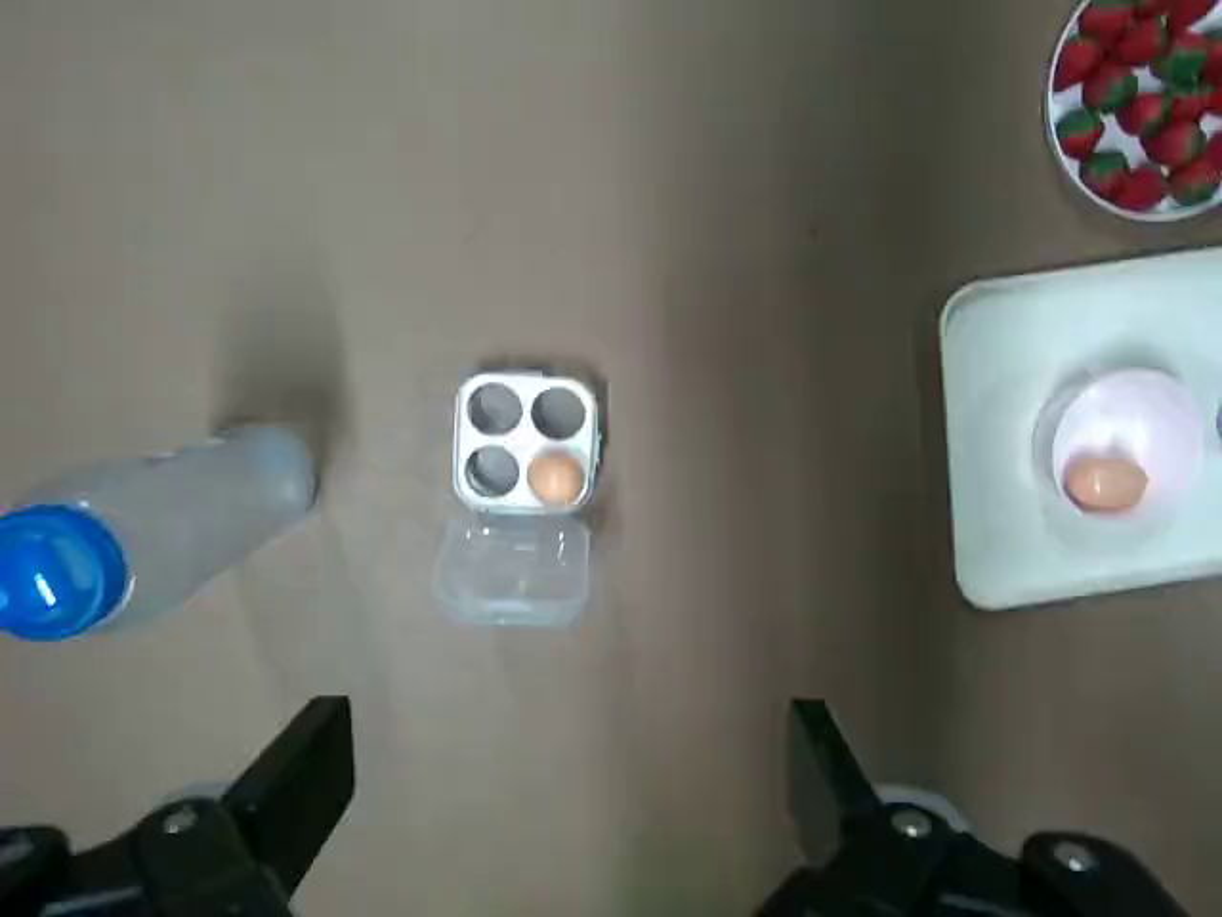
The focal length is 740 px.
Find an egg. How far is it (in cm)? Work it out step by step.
Pixel: (1104, 480)
Opposite edges: (1105, 455), (1105, 512)
Size in the image = 512 - 455 = 57 px
Real size ~ 4.5 cm
Distance = focal length * real size / size in the image = 740 * 4.5 / 57 = 58.4 cm
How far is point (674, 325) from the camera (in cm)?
57.2
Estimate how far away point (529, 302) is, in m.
0.56
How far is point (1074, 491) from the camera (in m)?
0.58
